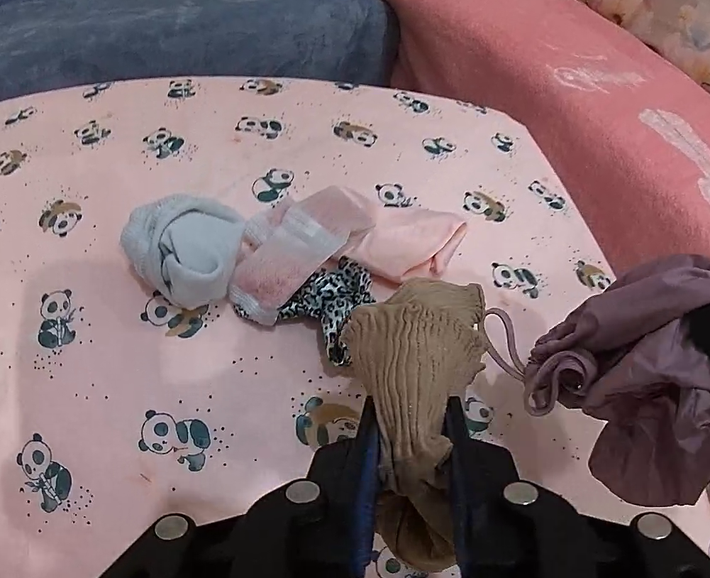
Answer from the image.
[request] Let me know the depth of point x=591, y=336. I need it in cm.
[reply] It's 14.5 cm away.
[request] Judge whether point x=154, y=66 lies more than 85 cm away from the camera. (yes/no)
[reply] No
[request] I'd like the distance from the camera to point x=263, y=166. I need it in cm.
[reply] Approximately 28.7 cm.
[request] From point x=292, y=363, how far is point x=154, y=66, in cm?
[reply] Approximately 41.6 cm.
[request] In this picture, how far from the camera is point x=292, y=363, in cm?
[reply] About 21.5 cm from the camera.
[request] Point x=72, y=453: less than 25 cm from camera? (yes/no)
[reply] Yes
